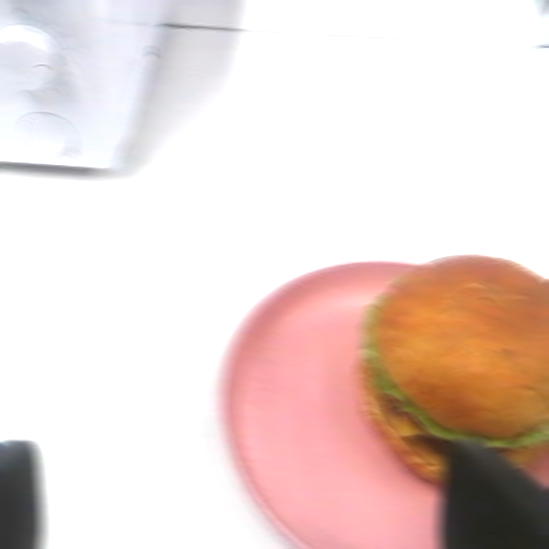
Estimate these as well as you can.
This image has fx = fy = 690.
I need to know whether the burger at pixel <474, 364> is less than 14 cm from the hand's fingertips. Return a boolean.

false

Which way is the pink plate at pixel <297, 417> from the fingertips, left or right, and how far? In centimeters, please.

Compared with the fingertips, the pink plate at pixel <297, 417> sits off to the side by 3.6 cm to the right.

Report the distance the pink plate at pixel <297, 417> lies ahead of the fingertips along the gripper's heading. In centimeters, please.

The along-axis distance from the fingertips to the pink plate at pixel <297, 417> works out to 25.2 cm.

